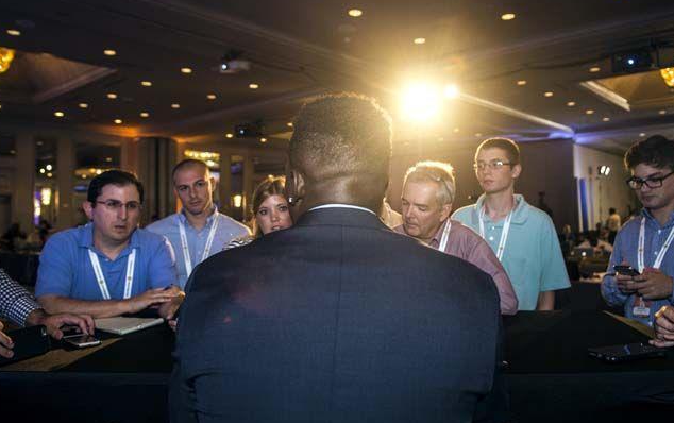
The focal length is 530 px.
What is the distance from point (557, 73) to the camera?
30.3 feet

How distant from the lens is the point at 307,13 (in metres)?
6.69

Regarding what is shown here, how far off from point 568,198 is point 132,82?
41.8 ft

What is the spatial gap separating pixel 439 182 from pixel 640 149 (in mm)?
994

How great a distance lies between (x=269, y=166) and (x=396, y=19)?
13.0m

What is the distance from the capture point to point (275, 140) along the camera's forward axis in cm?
1754

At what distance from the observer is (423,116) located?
12.6 meters

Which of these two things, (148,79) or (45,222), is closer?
(148,79)

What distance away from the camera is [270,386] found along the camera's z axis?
0.93 metres

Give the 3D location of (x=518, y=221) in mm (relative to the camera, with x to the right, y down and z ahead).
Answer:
(1062, 59, 3089)

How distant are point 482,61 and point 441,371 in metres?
8.37

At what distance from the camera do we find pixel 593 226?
17123mm

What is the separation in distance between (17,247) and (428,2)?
395 inches

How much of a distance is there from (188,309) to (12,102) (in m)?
12.9

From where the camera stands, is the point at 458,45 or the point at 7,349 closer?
the point at 7,349

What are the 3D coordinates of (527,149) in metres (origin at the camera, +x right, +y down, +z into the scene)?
(6.12, -1.99, 16.89)

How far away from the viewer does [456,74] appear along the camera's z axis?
925cm

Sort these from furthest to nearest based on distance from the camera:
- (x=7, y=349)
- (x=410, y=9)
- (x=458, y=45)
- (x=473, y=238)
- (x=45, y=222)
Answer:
(x=45, y=222) → (x=458, y=45) → (x=410, y=9) → (x=473, y=238) → (x=7, y=349)

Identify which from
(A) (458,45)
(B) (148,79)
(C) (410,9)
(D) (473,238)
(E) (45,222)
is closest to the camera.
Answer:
(D) (473,238)

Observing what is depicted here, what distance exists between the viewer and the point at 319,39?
772 cm

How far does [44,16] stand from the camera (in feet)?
21.4

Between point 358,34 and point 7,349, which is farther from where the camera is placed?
point 358,34

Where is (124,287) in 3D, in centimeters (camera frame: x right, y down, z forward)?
(-111, 40, 277)
